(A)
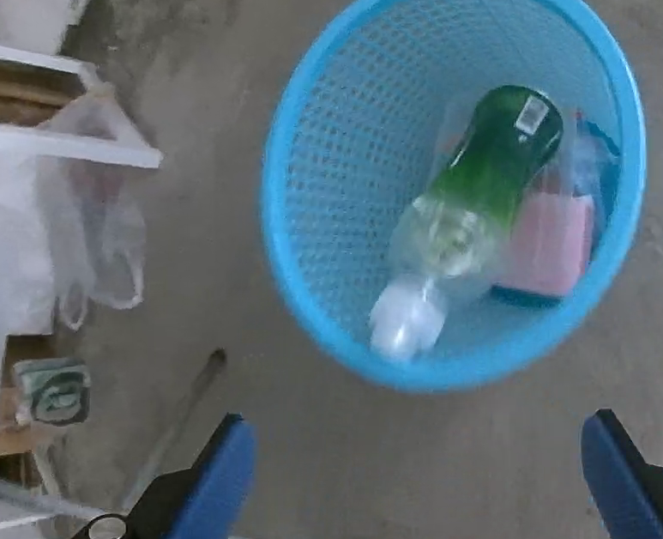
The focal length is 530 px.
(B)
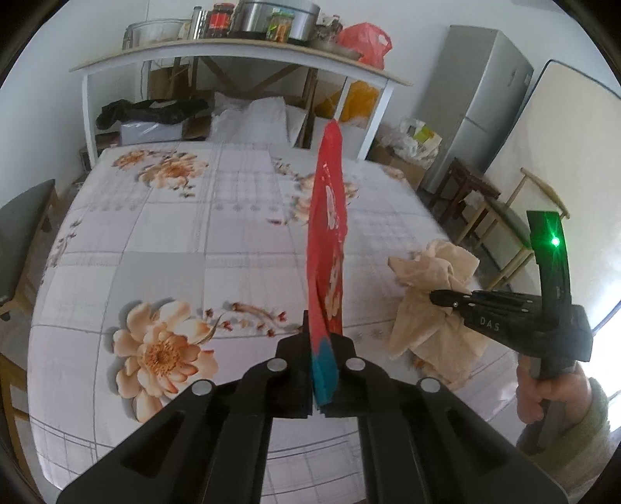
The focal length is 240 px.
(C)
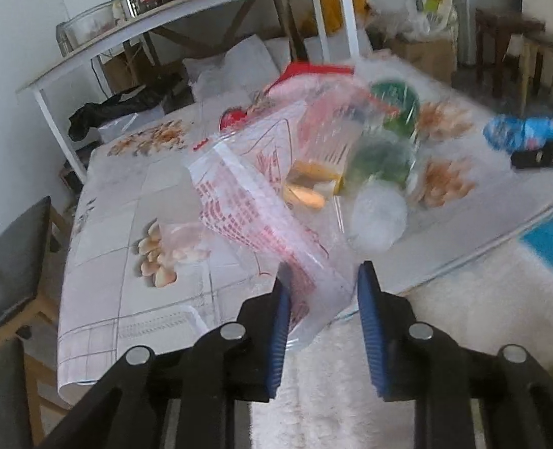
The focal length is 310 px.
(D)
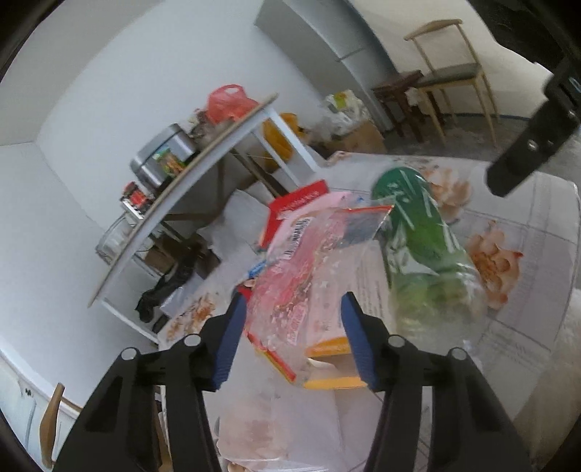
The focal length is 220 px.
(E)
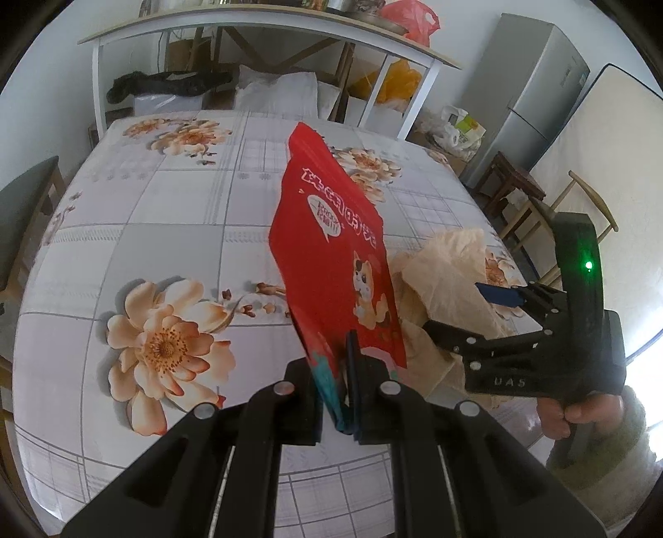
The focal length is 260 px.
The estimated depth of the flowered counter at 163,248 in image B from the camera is 22.6cm.
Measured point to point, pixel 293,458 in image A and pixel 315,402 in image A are 8.3cm apart.
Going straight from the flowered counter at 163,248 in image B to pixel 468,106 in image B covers 192.5cm.
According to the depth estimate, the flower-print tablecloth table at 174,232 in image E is 18.9cm from the camera.
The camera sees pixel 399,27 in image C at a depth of 131.9cm.
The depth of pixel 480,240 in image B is 135.8cm.
